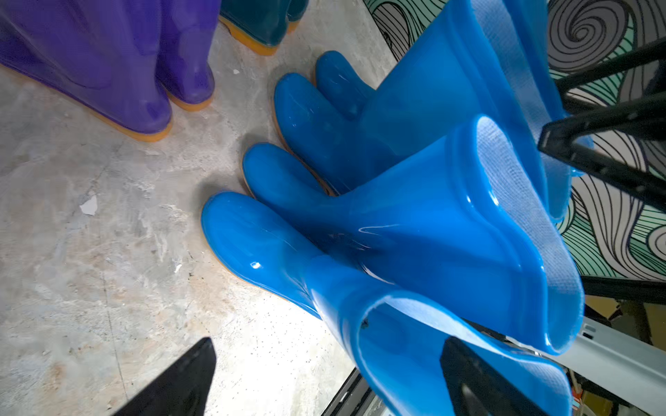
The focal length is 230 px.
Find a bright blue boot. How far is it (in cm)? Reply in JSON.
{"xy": [468, 80], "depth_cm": 15.8}
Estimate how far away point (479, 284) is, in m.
0.181
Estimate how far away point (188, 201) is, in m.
0.310
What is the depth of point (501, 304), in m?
0.174
